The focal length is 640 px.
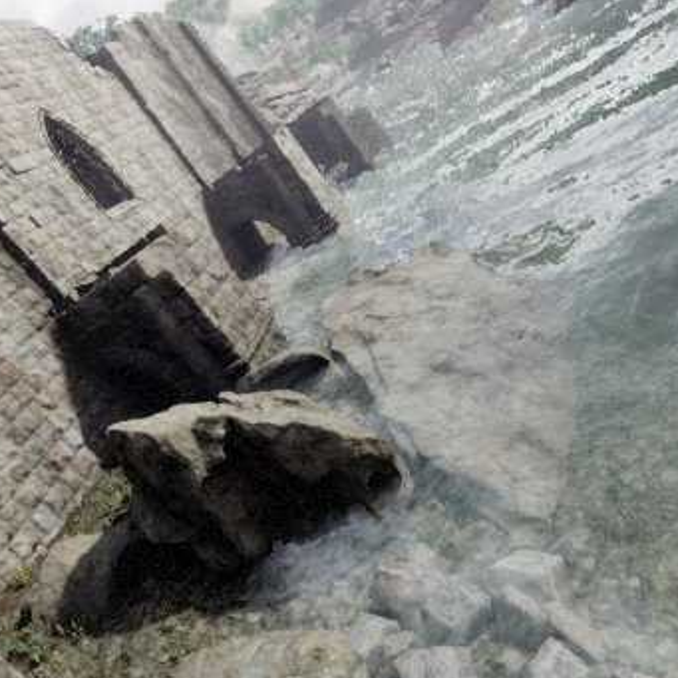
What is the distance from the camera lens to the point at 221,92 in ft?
94.1

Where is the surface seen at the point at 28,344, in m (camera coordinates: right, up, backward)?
(-5.95, -0.10, -12.00)

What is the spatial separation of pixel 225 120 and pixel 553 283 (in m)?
19.0

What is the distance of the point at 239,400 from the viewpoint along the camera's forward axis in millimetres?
8776

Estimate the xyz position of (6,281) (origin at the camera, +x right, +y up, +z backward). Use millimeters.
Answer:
(-6545, 1149, -12260)

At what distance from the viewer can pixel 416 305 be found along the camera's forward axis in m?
11.5

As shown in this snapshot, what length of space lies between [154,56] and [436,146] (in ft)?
38.0

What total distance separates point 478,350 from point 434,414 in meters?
1.44

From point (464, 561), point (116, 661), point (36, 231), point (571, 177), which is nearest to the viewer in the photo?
point (464, 561)

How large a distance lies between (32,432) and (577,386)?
8992mm

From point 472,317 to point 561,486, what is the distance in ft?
12.0

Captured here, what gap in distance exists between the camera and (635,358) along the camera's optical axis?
857 centimetres

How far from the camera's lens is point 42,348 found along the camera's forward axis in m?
12.2

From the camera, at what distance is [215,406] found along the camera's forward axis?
9.28 meters

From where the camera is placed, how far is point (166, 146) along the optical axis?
21.0m

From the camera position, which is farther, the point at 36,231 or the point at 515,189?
the point at 515,189

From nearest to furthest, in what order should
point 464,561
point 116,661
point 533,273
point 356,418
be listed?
point 464,561 < point 116,661 < point 356,418 < point 533,273

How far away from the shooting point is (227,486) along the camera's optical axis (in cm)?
807

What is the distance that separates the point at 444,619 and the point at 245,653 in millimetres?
2197

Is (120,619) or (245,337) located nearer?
(120,619)

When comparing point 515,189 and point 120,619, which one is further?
point 515,189

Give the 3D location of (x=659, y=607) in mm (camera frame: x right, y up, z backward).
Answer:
(2770, -2318, -5732)

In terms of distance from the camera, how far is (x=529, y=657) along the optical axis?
5.43 m
